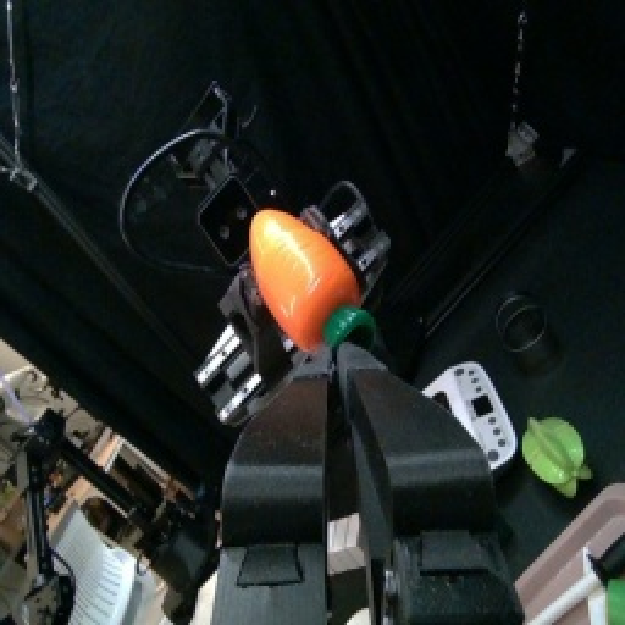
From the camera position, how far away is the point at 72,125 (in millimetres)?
677

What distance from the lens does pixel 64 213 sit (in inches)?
27.58

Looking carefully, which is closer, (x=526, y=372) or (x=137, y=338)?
(x=526, y=372)

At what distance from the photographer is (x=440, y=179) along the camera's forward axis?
2.665ft

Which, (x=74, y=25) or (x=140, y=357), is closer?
(x=74, y=25)

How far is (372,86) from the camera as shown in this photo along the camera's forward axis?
74.3 centimetres

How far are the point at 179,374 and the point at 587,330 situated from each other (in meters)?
0.724

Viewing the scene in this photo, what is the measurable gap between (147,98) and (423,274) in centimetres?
60.1

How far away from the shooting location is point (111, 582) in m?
1.625

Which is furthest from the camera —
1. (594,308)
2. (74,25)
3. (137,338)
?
(137,338)

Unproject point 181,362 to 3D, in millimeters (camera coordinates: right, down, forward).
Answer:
(-281, 83, 810)

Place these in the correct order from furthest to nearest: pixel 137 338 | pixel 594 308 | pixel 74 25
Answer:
pixel 137 338 > pixel 74 25 > pixel 594 308

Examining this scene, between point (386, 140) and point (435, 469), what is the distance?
768 mm

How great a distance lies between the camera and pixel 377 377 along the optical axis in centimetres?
10.6

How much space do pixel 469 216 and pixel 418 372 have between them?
29.8 centimetres

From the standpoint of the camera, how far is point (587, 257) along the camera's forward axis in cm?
55.6

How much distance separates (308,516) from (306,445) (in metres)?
0.013

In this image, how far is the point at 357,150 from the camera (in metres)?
0.772

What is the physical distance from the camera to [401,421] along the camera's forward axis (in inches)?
3.41

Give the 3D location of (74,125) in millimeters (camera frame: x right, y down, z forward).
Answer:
(-429, -247, 677)

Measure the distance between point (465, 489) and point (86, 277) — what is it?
82.9 centimetres

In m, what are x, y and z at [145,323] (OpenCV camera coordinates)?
(-0.347, 0.020, 0.782)

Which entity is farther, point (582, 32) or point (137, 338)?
point (137, 338)
